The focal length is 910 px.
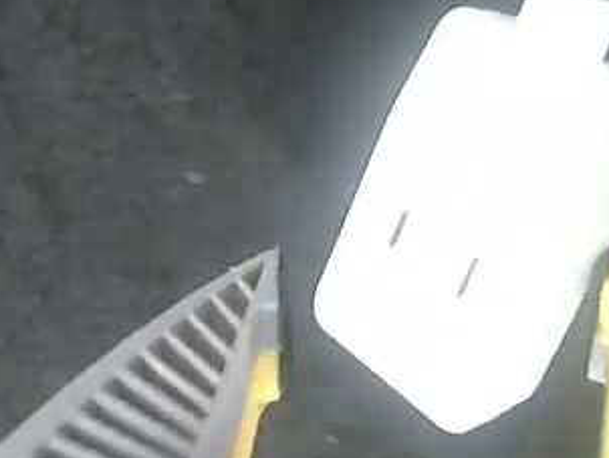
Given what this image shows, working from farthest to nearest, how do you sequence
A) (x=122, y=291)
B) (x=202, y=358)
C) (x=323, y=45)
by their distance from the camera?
(x=122, y=291), (x=323, y=45), (x=202, y=358)

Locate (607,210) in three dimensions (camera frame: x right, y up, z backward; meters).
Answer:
(0.039, 0.002, -0.115)

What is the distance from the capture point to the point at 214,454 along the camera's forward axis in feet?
0.315

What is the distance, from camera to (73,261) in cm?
15.0

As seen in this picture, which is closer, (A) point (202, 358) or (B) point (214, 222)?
(A) point (202, 358)

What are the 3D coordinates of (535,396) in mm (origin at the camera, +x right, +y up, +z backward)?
(37, -27, -148)

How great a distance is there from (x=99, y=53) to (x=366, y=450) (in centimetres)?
7.7

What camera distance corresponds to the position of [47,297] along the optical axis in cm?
15.3

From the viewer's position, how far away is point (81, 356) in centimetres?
15.7

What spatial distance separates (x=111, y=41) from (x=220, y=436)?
64 millimetres

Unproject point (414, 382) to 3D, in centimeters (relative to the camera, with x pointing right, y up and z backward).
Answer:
(1.4, -1.9, -11.9)

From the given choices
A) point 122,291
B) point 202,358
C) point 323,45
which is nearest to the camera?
point 202,358

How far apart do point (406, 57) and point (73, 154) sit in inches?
2.08

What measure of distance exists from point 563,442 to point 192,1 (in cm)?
9.1

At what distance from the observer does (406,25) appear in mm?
128

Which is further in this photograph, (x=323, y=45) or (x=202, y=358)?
(x=323, y=45)

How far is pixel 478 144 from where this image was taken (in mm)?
110

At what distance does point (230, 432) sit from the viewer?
0.101m

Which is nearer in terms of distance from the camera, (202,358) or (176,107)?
(202,358)

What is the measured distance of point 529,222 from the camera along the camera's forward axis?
0.365 ft

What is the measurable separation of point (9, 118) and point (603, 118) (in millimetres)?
87

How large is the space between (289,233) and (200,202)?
0.047ft

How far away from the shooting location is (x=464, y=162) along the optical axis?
11.1 cm
